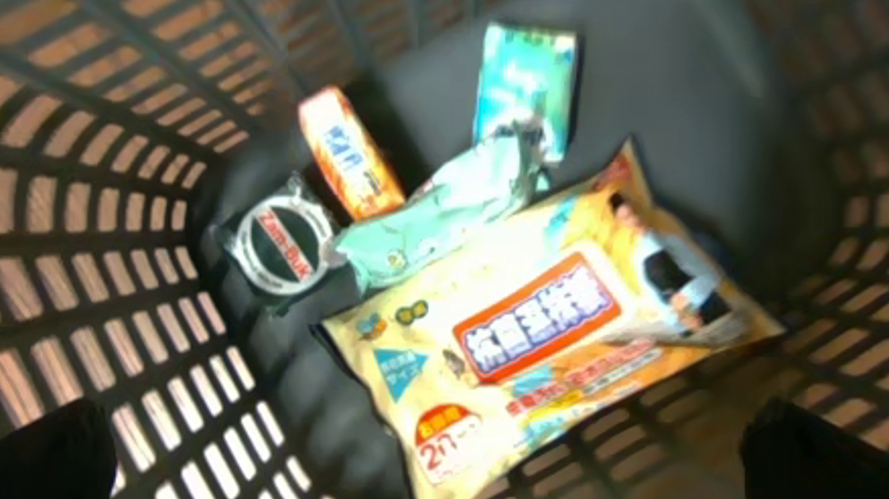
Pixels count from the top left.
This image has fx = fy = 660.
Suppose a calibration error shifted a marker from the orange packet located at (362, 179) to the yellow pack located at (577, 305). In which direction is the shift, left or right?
Right
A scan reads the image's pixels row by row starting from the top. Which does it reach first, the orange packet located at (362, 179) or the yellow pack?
The orange packet
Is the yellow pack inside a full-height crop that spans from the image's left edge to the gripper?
No
